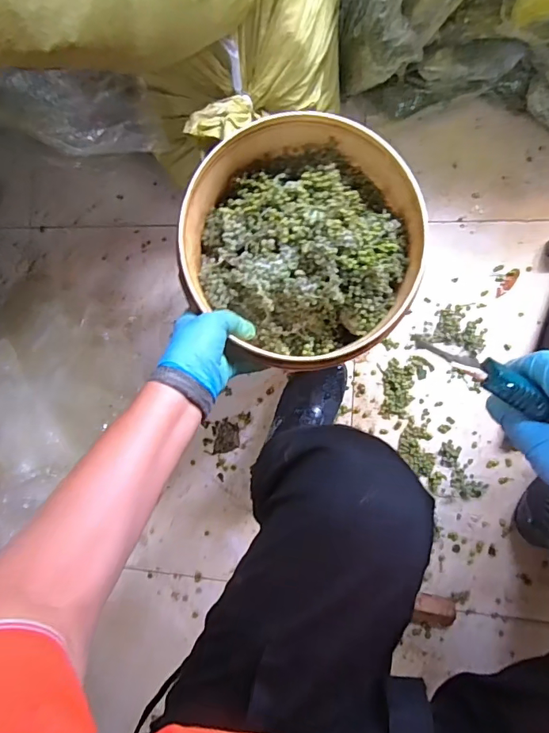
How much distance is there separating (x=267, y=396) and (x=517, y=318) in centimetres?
40.5

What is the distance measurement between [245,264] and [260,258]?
0.71 inches

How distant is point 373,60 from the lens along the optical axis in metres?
0.62

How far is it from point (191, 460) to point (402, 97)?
662 millimetres

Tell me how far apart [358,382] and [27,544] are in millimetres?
523

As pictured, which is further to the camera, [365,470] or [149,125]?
[149,125]

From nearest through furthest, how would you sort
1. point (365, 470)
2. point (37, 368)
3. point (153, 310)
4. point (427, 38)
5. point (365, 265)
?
point (365, 470) < point (365, 265) < point (427, 38) < point (37, 368) < point (153, 310)

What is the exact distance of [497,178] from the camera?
68.7cm

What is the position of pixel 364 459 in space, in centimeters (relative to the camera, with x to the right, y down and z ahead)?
(5.9, 6.1, 29.6)

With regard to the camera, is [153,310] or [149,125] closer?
[149,125]

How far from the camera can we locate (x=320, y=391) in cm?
68.3

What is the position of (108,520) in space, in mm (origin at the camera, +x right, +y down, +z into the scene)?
(-123, 114, 334)

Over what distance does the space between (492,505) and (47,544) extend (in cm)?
62.0

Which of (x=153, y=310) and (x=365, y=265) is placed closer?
(x=365, y=265)

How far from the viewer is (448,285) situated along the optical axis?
0.70 meters

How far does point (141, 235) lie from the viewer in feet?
2.62

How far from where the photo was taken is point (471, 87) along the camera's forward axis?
2.264 ft

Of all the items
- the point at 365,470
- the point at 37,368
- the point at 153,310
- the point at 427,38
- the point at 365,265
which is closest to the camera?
the point at 365,470

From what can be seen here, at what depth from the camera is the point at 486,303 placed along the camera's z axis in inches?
27.25

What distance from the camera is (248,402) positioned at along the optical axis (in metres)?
0.75

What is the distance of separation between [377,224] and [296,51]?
250mm

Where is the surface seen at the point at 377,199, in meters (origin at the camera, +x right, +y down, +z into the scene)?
(0.119, -0.194, 0.523)

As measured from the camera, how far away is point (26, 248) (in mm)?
849
